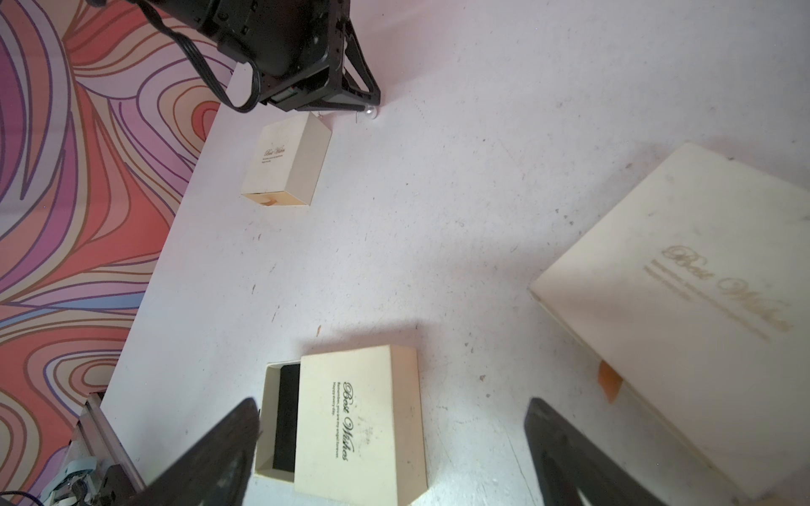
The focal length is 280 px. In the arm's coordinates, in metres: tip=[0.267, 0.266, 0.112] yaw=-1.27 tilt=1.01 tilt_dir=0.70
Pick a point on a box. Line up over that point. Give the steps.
Box: pixel (279, 181)
Spot straight below the gripper: (478, 404)
Gap right in the picture ≈ -0.180 m
Gap up in the picture ≈ 0.199 m
Picture right, in the arm's axes = (cos(yaw), sin(yaw)) = (cos(-1.27), sin(-1.27)) = (0.296, -0.955)
Picture up, in the arm's axes = (-sin(yaw), cos(yaw)) = (0.955, 0.296)
Move = gap right * picture right + gap up * picture up = -0.180 * (0.296, -0.955) + 0.199 * (0.955, 0.296) = (0.137, 0.231) m
Goal = tip + move = (0.267, 0.266) + (0.137, 0.231) = (0.404, 0.497) m
Length of the move = sqrt(0.137^2 + 0.231^2) = 0.269 m
Lined up before the move (within 0.02 m)? 0.269 >= 0.02, so no
